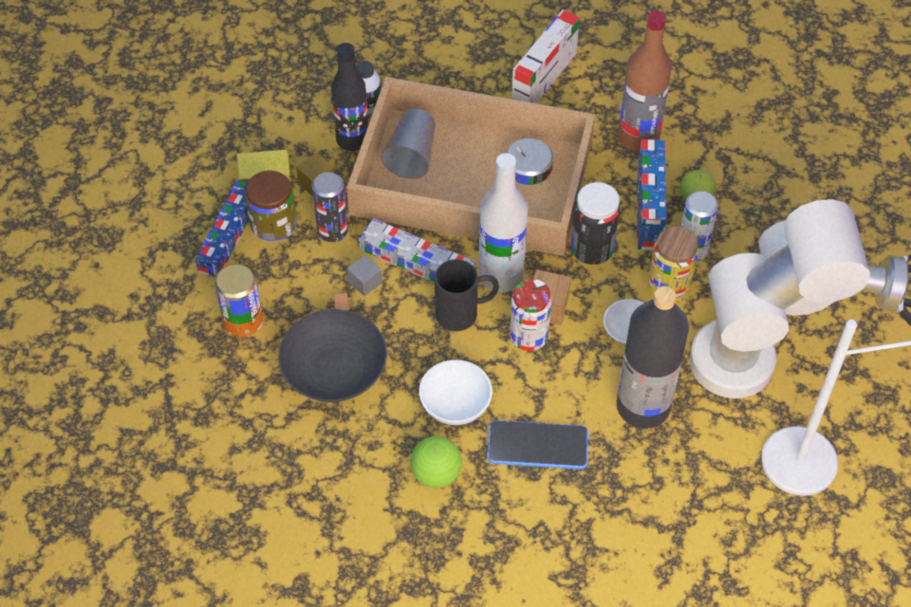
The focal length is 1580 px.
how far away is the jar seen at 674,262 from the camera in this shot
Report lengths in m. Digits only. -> 2.54
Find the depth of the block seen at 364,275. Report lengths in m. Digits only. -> 2.62
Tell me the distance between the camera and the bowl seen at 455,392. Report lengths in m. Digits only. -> 2.54
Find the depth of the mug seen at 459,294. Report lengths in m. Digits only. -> 2.52
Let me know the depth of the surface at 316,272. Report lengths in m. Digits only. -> 2.68
